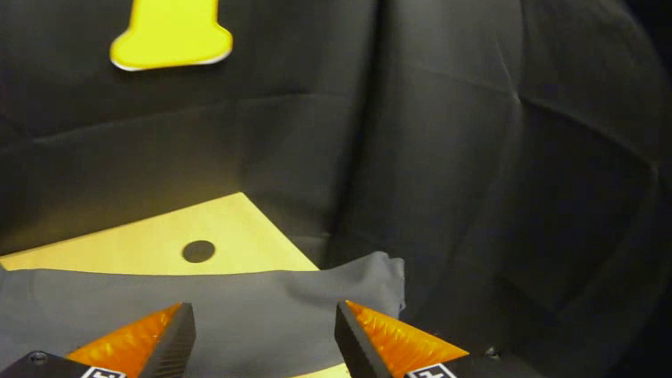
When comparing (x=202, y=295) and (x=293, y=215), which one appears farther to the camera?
(x=293, y=215)

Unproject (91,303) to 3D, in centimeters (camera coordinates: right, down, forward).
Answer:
(-30.4, 17.8, 24.5)

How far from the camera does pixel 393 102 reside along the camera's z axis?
0.537 metres

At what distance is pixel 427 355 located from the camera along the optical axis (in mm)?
90

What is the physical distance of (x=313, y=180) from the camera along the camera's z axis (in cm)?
63.0

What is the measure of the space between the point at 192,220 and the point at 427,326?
2.068 ft

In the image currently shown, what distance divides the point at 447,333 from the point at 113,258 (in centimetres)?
75.3

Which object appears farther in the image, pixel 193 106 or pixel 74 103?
pixel 193 106

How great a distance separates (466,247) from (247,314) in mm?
488

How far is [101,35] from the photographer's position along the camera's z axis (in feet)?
0.698

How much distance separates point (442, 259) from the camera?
607 millimetres

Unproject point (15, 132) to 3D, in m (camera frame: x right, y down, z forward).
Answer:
(-0.393, -0.085, 0.183)

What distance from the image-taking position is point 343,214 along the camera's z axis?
0.688 m

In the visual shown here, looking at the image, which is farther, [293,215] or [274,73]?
[293,215]

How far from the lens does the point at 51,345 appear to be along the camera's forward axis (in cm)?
16.2

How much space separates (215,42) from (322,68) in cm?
22.1

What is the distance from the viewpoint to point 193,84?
35.1 centimetres

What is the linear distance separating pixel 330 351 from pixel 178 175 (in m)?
0.380

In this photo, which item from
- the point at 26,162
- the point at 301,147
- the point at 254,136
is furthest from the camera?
the point at 301,147

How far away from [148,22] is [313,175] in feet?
1.516

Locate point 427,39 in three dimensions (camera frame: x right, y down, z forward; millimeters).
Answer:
(193, -308, 458)

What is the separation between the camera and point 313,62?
1.571 feet

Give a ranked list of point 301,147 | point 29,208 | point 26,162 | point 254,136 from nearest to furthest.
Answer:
1. point 26,162
2. point 29,208
3. point 254,136
4. point 301,147
